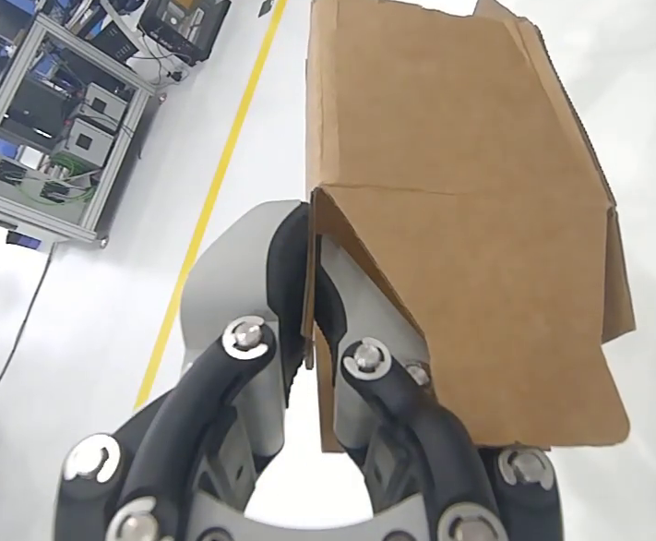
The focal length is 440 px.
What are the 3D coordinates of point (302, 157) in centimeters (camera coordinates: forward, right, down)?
(176.7, -10.4, -45.8)

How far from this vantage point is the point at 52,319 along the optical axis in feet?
9.957

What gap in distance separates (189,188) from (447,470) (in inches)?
94.39

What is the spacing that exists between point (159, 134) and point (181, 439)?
3112 millimetres

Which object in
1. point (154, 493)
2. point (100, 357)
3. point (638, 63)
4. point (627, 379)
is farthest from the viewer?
point (100, 357)

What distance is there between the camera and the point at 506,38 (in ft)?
0.484

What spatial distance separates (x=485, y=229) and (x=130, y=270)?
103.06 inches

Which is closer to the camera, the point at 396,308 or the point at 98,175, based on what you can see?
the point at 396,308

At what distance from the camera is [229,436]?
0.275 feet

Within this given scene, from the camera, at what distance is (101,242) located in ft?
9.339

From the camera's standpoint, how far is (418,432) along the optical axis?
0.075 meters

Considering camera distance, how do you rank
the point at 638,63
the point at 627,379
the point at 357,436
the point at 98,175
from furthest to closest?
1. the point at 98,175
2. the point at 638,63
3. the point at 627,379
4. the point at 357,436

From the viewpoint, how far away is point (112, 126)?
9.121 ft

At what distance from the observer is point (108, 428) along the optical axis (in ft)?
6.862

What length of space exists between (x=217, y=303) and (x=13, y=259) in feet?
17.170

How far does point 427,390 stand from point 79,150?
3.121m

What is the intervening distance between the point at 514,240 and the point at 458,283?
2.0cm

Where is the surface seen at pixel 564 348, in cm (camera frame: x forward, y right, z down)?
(9.6, 5.0, 1.7)

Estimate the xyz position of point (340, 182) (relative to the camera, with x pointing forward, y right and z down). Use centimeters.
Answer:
(10.8, 0.3, -2.2)

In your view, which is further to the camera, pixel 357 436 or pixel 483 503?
pixel 357 436

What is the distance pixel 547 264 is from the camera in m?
0.105

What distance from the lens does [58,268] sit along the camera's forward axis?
10.810 ft

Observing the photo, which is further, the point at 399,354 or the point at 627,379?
the point at 627,379
